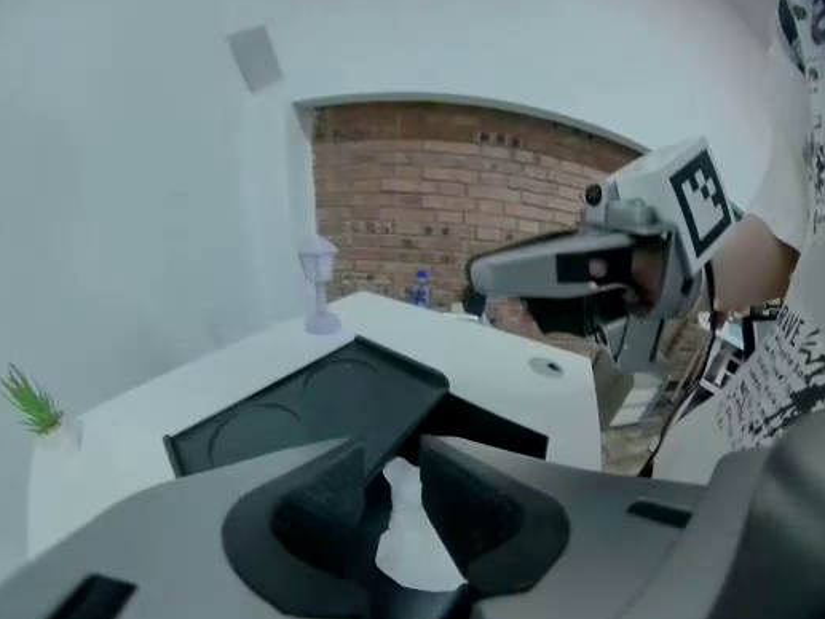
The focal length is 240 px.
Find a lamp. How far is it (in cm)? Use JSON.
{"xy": [316, 251], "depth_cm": 44.1}
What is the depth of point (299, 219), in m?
1.05
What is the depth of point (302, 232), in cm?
109.3
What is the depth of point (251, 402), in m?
0.23
